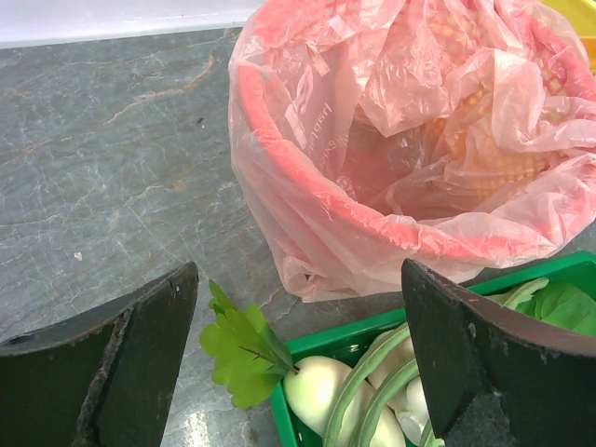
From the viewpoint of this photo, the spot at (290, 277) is 27.3 cm away.
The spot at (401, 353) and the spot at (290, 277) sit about 10.9 cm from each other.
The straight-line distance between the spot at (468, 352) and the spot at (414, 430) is 21.6 cm.
